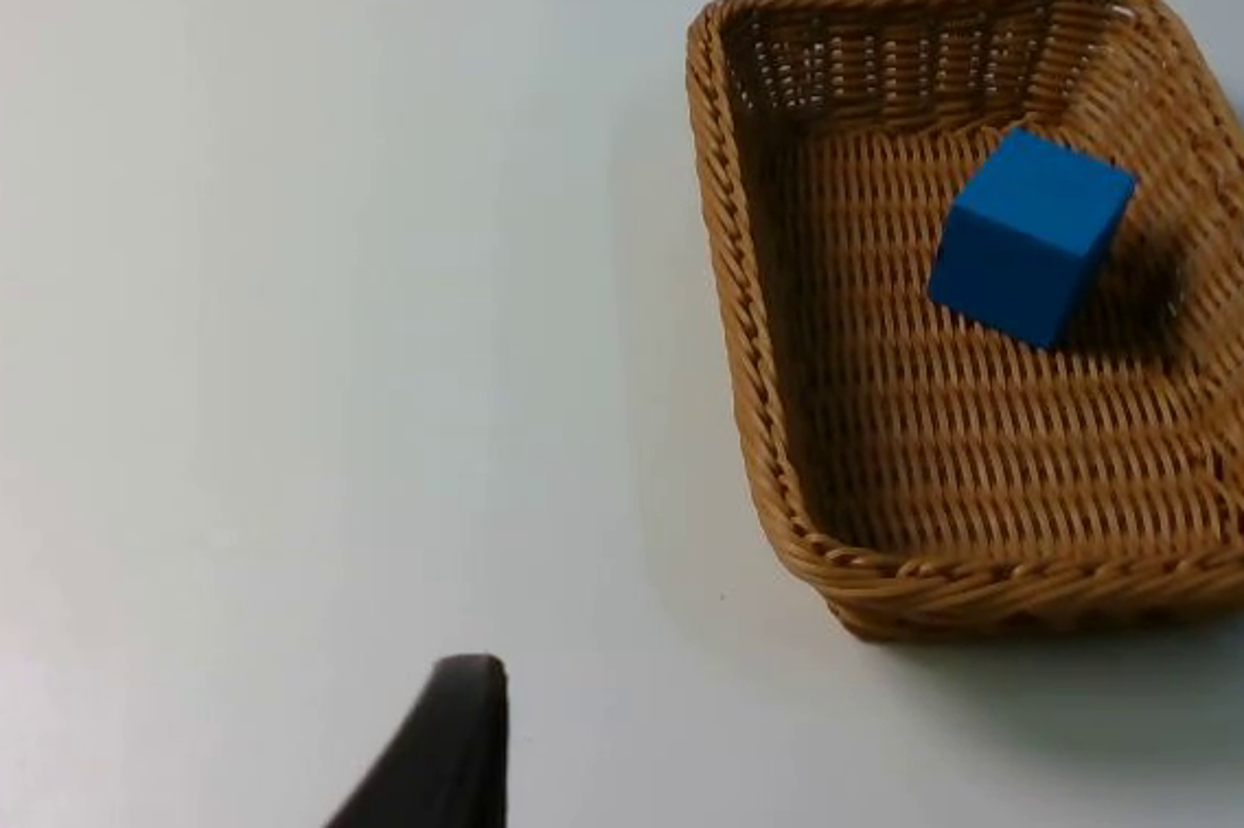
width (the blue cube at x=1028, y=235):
0.054m
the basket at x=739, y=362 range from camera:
0.439m
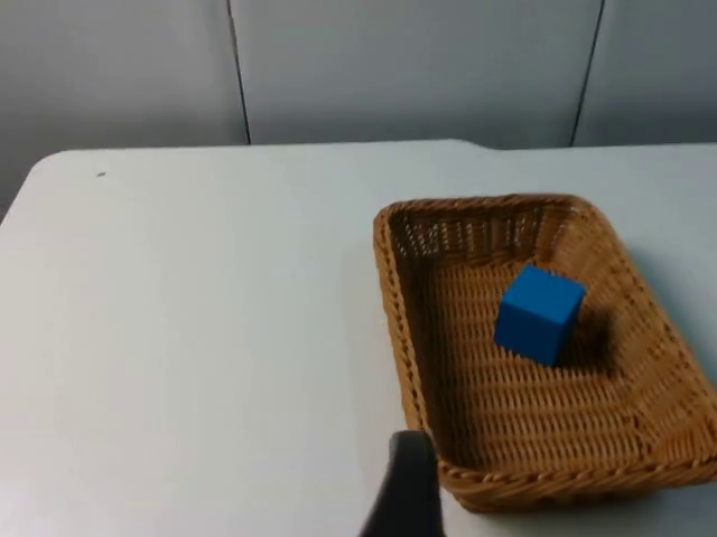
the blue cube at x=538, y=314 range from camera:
0.508m
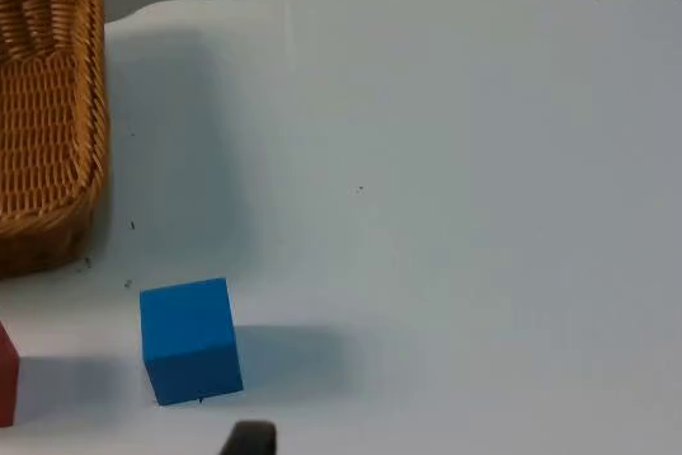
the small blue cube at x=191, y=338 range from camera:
0.421m
